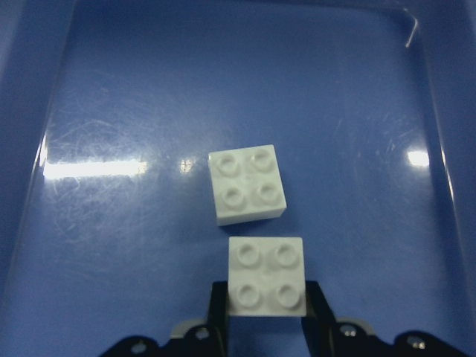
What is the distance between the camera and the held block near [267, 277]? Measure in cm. Depth: 14.3 centimetres.
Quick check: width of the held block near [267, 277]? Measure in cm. Looks like 3.1 centimetres.
